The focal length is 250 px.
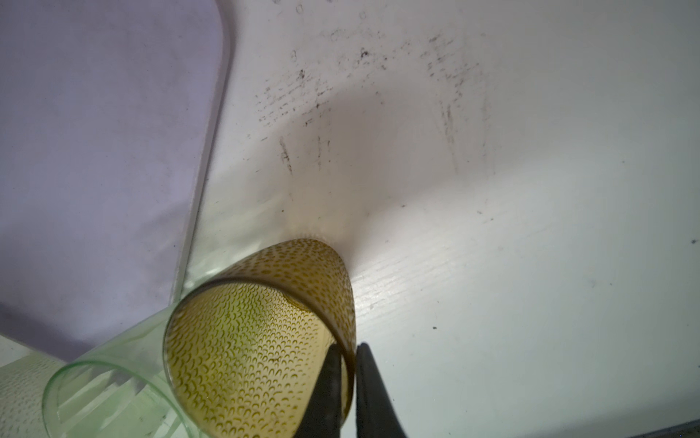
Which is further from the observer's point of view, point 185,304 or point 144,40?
point 144,40

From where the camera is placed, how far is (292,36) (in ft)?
0.446

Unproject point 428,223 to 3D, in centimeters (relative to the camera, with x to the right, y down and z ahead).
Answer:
(4.8, 0.5, 14.9)

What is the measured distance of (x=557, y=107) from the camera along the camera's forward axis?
0.130 metres

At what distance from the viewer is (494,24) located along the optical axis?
4.94 inches

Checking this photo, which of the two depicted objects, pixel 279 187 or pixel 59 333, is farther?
pixel 59 333

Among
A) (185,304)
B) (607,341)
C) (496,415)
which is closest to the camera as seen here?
(185,304)

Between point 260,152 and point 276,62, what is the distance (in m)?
0.048

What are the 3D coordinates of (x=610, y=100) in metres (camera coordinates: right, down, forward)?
(0.134, -0.055, 0.126)

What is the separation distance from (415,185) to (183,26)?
0.515ft

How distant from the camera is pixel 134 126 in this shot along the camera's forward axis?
0.153 metres

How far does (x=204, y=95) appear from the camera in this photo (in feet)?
0.474

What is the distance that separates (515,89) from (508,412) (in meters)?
0.198

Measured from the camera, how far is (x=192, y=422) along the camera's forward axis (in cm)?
9.4

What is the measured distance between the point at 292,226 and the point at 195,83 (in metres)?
0.096

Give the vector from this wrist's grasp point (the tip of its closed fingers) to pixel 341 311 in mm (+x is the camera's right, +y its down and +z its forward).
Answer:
(-2, -17, -2)

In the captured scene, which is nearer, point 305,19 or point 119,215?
point 305,19

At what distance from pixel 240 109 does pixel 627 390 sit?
0.296m

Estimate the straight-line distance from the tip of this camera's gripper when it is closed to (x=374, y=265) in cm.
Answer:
7.0

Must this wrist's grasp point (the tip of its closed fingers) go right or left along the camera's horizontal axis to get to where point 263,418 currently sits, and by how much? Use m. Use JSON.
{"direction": "left", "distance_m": 0.036}

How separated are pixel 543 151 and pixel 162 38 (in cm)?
22.2

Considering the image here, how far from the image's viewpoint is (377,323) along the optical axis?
168 millimetres

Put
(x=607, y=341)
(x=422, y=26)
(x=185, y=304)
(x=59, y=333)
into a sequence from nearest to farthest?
(x=185, y=304)
(x=422, y=26)
(x=607, y=341)
(x=59, y=333)

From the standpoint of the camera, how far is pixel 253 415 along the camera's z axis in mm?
106

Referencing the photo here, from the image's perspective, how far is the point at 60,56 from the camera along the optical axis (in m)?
0.149

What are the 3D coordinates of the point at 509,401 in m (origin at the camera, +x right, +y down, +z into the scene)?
(0.111, 0.121, 0.170)

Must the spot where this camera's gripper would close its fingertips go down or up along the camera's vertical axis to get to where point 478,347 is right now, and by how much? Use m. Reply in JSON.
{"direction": "down", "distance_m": 0.032}
